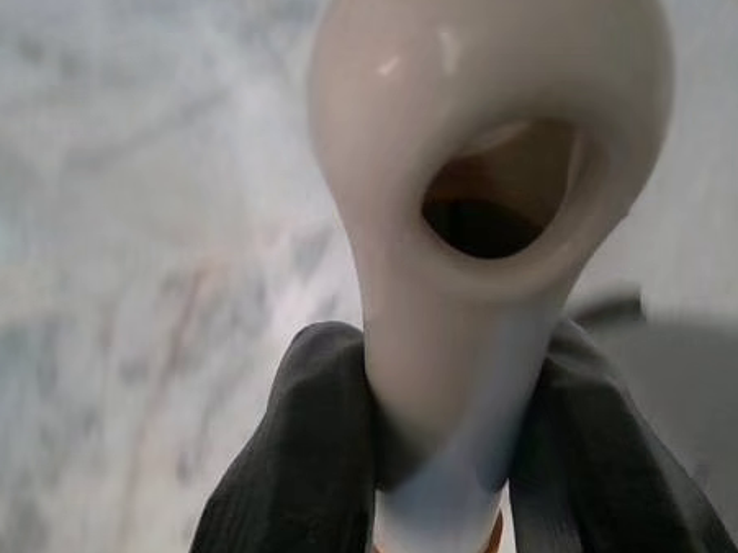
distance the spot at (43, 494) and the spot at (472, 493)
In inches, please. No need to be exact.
29
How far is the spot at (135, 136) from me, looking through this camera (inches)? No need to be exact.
27
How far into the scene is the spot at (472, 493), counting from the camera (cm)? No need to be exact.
9
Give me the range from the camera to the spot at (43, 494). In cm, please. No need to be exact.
70
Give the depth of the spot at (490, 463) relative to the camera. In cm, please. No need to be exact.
8
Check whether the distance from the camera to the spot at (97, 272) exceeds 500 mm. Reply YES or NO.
YES
